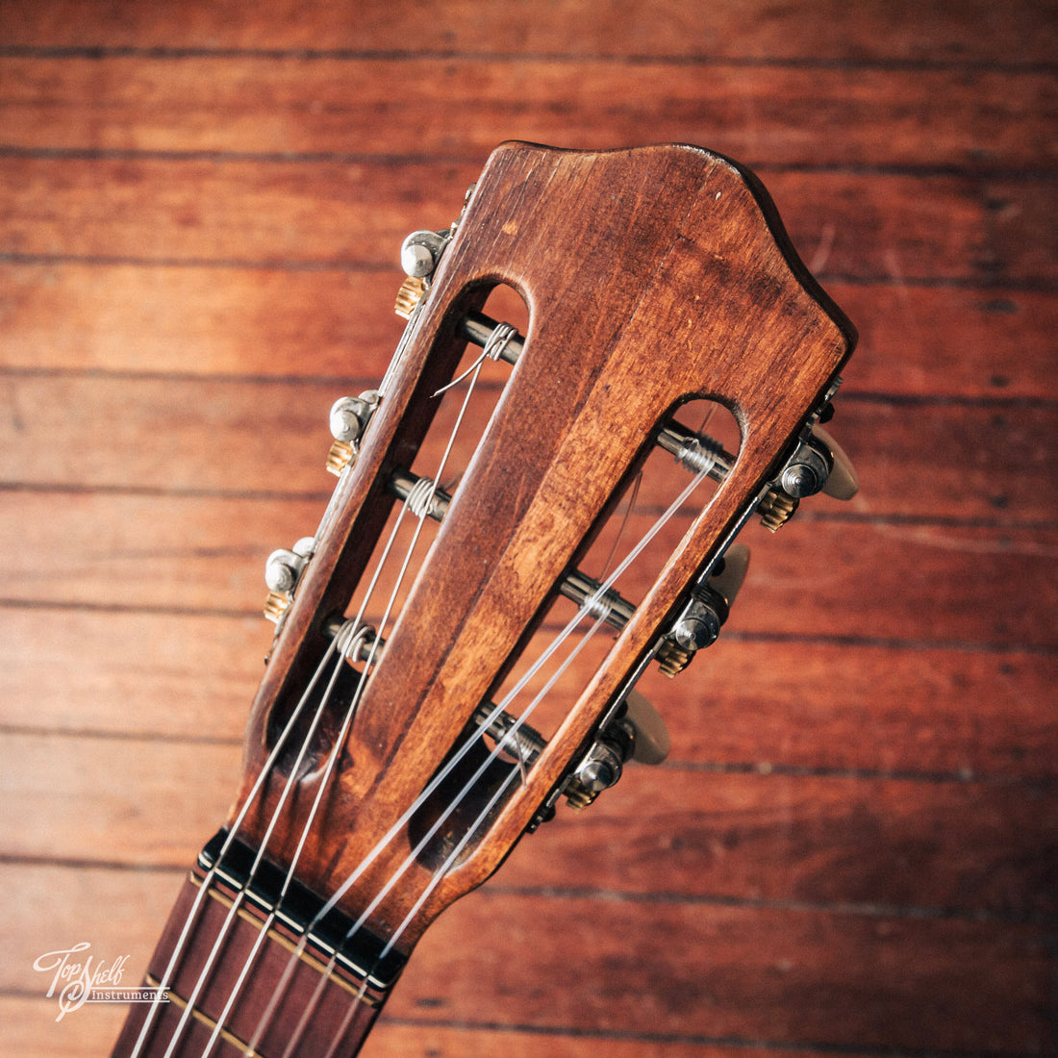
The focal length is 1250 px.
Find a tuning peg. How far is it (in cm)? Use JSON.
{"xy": [646, 730], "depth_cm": 27.6}
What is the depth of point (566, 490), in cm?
25.1
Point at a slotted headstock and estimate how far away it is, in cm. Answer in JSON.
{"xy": [528, 517], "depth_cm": 25.5}
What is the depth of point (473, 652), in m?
0.266
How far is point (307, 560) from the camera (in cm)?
28.0
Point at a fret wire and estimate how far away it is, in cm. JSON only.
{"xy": [292, 945], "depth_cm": 29.5}
